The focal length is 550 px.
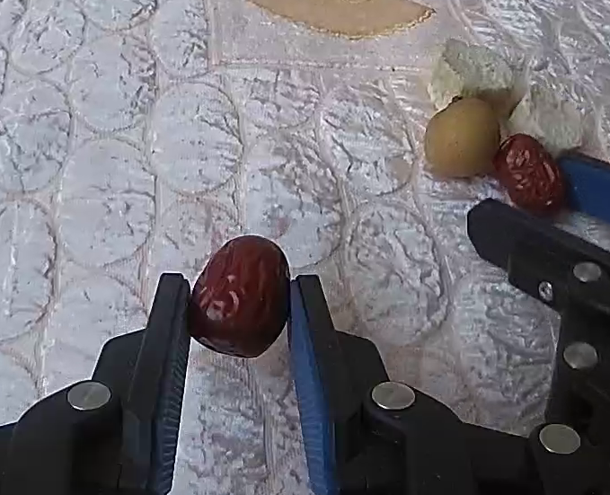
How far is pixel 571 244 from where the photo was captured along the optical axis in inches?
5.03

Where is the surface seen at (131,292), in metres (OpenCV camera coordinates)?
(-0.046, 0.013, 0.144)

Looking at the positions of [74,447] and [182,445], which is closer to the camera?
[74,447]

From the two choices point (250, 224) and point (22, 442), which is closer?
point (22, 442)

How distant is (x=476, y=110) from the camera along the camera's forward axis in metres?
0.161

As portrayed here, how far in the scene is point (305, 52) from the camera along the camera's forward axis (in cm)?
18.9

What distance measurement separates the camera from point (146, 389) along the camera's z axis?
0.276 feet

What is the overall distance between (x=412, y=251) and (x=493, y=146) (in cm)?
4.0

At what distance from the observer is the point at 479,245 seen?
161mm

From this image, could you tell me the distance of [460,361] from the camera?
0.488ft

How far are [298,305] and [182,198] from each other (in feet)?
0.205

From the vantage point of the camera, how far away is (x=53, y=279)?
0.142 metres

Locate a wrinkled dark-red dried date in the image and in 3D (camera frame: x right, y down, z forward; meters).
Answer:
(238,310), at (-0.013, 0.013, 0.112)

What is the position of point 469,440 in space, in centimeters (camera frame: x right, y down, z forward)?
(2.6, 3.1, 8.1)

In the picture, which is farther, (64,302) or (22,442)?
(64,302)

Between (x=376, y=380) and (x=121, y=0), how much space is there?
0.570 feet

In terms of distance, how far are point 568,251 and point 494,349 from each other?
0.037m

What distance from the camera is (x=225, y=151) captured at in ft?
0.547
